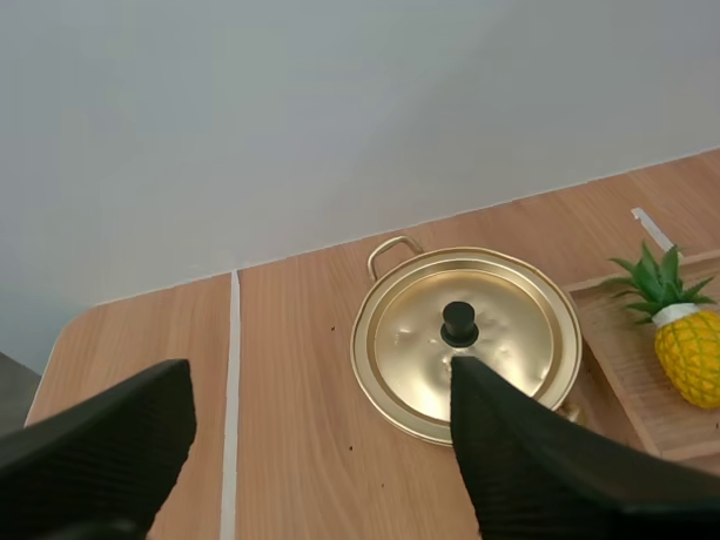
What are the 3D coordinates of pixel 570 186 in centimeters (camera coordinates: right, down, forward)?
(24.2, -9.7, 51.7)

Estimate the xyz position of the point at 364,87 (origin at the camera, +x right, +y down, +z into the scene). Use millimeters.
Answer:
(4, -160, 397)

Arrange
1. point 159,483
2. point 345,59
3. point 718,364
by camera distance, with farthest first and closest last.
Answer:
1. point 345,59
2. point 718,364
3. point 159,483

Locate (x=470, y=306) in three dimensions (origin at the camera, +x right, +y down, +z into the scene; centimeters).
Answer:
(7.9, 2.6, 32.5)

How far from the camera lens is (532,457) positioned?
0.070 m

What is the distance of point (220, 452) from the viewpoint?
398mm

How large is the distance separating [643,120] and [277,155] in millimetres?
378

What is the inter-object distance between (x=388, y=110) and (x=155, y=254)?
29.5cm

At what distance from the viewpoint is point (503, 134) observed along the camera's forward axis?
0.454 meters

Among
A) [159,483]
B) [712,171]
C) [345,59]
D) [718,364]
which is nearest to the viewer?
[159,483]

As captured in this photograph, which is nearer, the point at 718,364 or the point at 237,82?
the point at 718,364

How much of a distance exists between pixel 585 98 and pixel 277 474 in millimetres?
446

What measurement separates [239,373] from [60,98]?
0.920 feet

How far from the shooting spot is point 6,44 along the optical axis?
331 millimetres

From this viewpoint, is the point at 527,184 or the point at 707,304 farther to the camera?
the point at 527,184

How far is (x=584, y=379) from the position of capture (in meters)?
0.372

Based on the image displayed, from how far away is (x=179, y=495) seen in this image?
38.1cm

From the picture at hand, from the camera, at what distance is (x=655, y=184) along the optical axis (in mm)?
492

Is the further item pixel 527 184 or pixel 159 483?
pixel 527 184

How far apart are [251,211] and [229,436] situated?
22.1 centimetres

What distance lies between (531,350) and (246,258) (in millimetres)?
335

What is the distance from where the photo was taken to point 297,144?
0.430 meters

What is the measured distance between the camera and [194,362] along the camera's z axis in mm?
466
